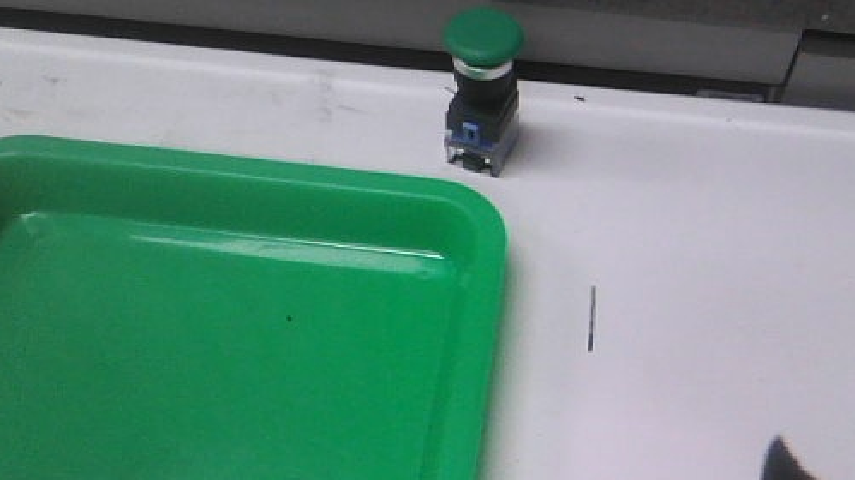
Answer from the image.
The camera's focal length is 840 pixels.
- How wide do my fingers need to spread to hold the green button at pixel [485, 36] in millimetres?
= 37
